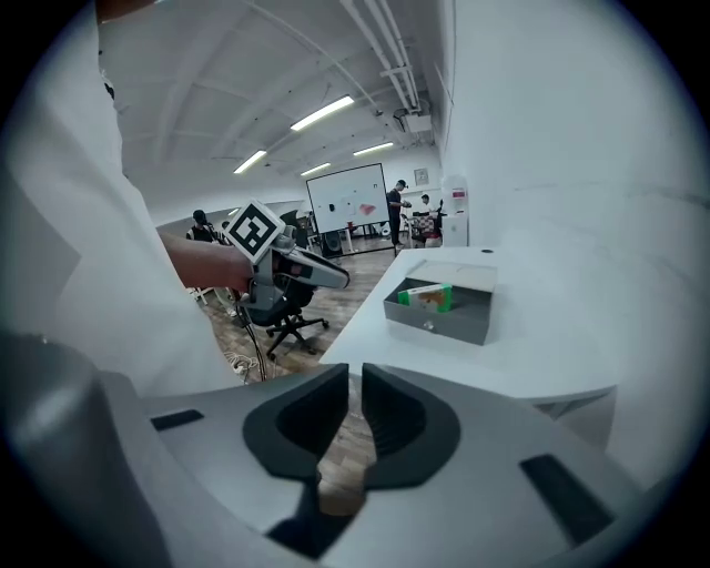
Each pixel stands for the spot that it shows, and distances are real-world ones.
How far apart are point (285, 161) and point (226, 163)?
1782 mm

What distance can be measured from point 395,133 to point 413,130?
0.715m

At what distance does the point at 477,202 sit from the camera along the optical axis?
1157 millimetres

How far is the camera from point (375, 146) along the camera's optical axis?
3.716 meters

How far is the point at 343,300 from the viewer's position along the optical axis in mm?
2137

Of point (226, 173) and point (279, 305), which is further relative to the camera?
point (226, 173)

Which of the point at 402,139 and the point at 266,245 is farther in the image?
the point at 402,139

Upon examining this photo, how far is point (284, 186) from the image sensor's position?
4946 millimetres

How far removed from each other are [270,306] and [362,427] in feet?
3.033

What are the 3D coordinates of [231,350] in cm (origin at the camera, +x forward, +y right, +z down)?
(150.2, -134.5, 73.5)

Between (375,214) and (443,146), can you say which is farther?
(443,146)

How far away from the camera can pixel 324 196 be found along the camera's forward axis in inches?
93.90

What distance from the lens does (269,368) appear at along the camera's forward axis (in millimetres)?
1231

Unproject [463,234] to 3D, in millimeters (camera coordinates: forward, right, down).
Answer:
(1673, 1210, -535)

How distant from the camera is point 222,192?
3.405 metres

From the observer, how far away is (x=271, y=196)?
4657 millimetres

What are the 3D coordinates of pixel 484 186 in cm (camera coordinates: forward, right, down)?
(92.8, 91.2, -67.7)

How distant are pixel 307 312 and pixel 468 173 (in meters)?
2.329

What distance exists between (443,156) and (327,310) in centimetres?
416.5

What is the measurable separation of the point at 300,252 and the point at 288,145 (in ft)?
16.953

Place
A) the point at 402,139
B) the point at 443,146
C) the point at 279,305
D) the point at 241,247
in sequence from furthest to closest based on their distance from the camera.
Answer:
the point at 402,139, the point at 443,146, the point at 279,305, the point at 241,247

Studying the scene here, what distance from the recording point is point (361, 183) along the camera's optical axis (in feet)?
7.453

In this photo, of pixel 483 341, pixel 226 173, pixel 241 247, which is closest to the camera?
pixel 241 247
